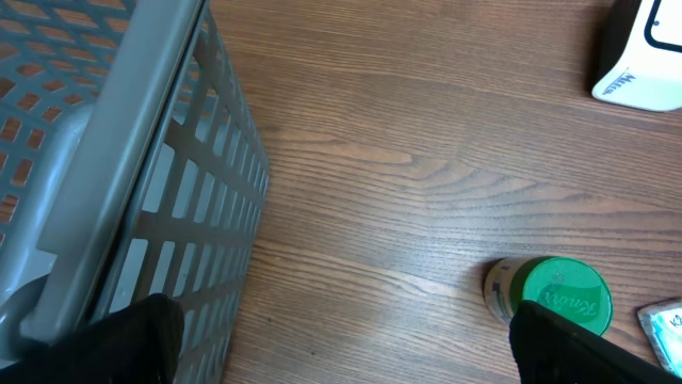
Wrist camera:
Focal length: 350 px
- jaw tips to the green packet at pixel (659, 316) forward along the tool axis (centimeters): 15.9
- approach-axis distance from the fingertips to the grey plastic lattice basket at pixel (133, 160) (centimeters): 0.9
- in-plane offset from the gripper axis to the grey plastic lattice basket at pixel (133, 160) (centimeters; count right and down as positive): -5.0, -4.2
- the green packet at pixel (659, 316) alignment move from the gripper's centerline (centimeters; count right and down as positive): 28.6, 16.3
